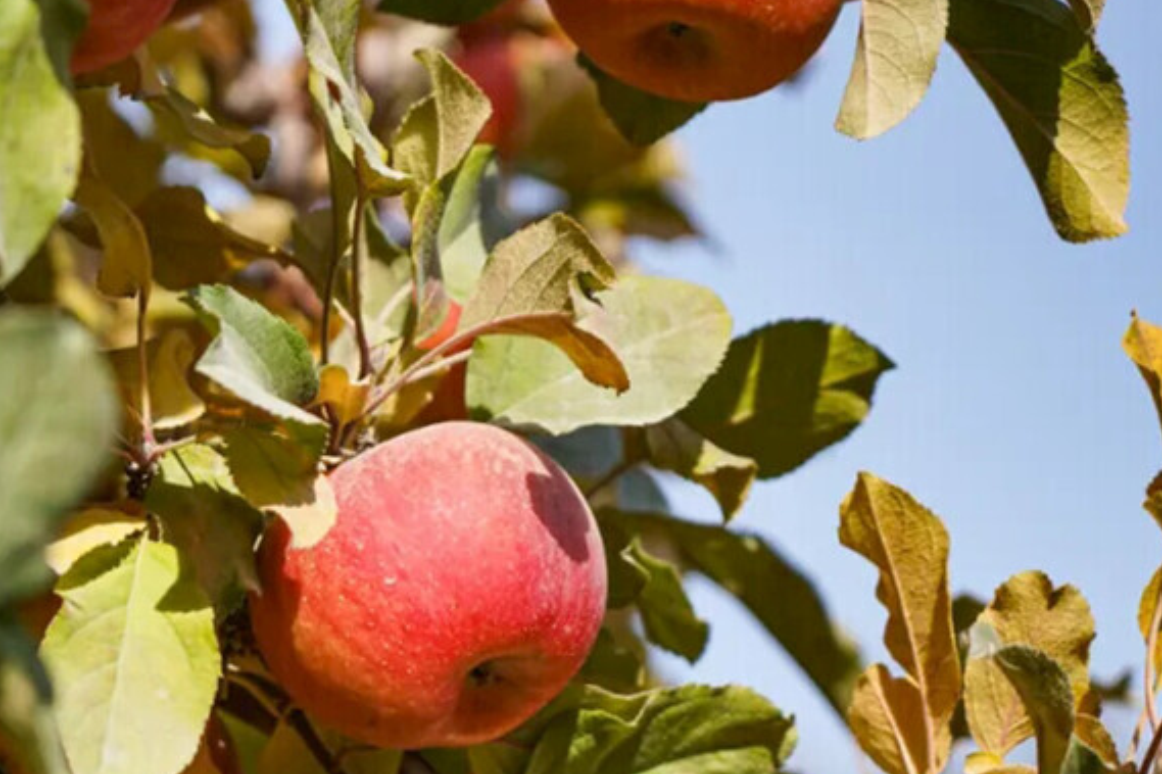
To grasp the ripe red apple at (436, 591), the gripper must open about 3 in.
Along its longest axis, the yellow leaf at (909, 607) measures 3 in.
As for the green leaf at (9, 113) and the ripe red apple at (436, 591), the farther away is the ripe red apple.
